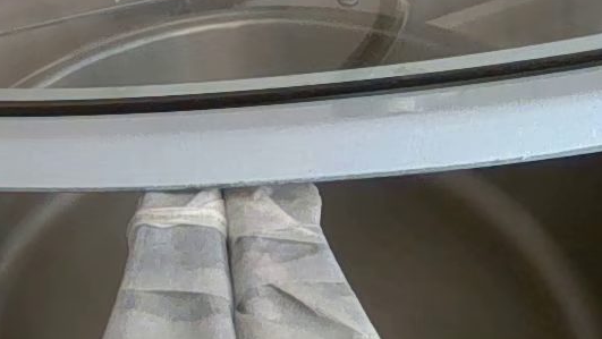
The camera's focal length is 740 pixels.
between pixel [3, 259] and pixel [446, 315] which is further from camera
Pixel [446, 315].

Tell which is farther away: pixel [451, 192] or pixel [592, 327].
Pixel [451, 192].

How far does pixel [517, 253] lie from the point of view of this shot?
0.395 m.

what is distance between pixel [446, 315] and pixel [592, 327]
0.064 m.

